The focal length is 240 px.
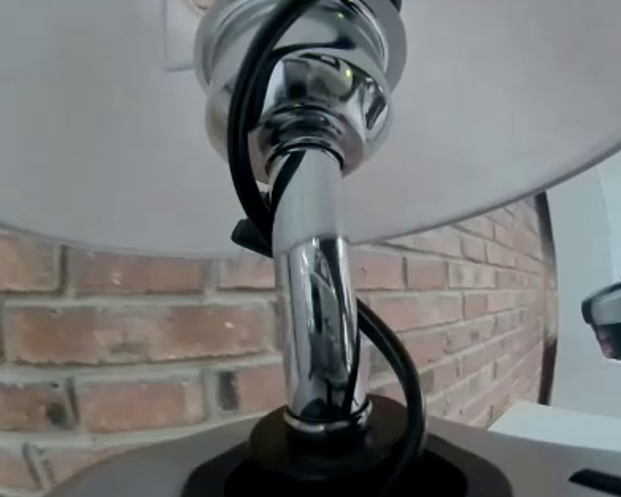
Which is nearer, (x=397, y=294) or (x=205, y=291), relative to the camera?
(x=205, y=291)

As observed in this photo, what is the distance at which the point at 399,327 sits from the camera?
308 millimetres

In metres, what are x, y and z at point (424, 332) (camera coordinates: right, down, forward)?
(0.178, 0.128, 0.332)

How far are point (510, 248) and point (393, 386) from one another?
59.2cm

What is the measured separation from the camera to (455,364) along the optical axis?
36.1 centimetres

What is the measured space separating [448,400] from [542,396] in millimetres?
1010

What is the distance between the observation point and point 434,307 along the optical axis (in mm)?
352

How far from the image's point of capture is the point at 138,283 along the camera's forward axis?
179mm

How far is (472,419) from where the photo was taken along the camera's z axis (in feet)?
1.225

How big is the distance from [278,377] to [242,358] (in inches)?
1.72

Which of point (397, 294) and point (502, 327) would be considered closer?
point (397, 294)

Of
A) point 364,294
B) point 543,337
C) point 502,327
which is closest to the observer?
point 364,294

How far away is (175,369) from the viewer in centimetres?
17.8

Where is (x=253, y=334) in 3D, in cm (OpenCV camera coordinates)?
(-5.5, 8.0, 21.6)

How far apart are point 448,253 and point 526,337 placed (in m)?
0.586

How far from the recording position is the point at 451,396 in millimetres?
346

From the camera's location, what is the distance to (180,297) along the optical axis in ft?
0.632
